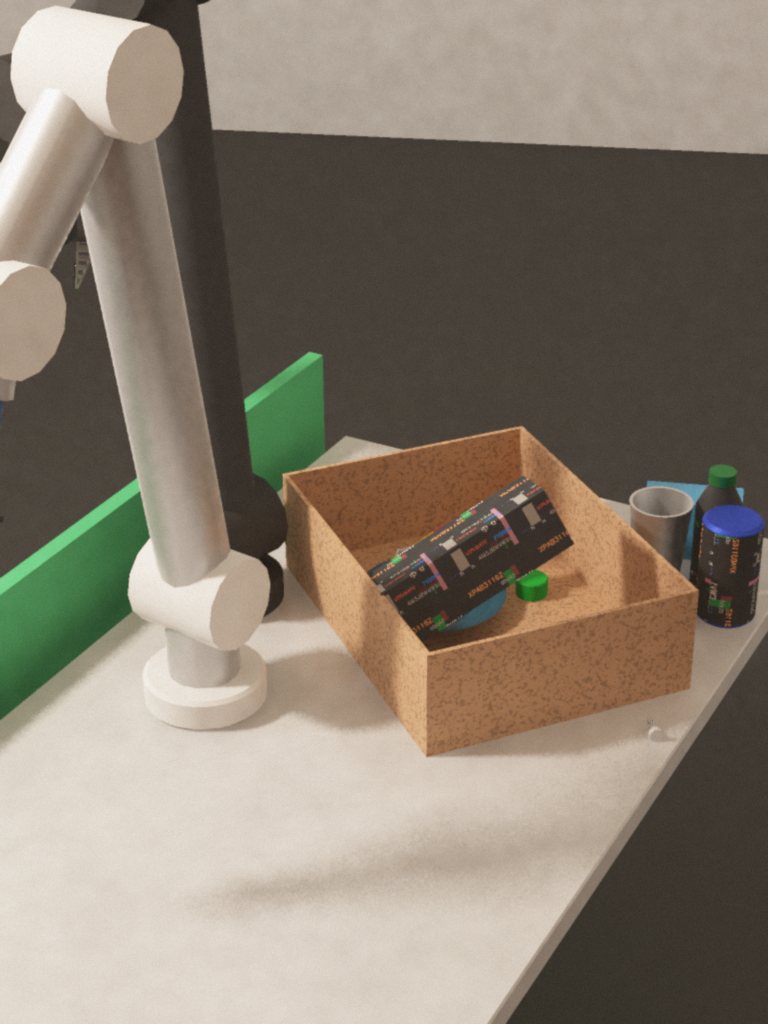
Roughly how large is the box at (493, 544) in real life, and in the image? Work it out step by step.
Actual size: about 19.2 cm
Endpoints: (394, 608), (553, 506)
Size in the image = sqrt((553 - 394)^2 + (608 - 506)^2) = 189 px
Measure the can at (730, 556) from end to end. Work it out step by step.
Actual size: about 13.4 cm
Endpoints: (724, 627), (735, 505)
Size in the image = sqrt((735 - 724)^2 + (627 - 505)^2) = 122 px
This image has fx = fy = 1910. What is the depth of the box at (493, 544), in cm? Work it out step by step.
Distance = focal length * actual size / size in the image = 1910 * 19.2 / 189 = 194.0 cm
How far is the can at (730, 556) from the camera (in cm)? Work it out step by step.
Distance = focal length * actual size / size in the image = 1910 * 13.4 / 122 = 209.8 cm
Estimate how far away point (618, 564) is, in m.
2.07
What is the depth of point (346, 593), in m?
2.02
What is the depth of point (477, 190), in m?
5.17
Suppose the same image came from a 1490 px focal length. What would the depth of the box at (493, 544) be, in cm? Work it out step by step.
Distance = focal length * actual size / size in the image = 1490 * 19.2 / 189 = 151.4 cm
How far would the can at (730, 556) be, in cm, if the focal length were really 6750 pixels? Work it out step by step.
Distance = focal length * actual size / size in the image = 6750 * 13.4 / 122 = 741.4 cm
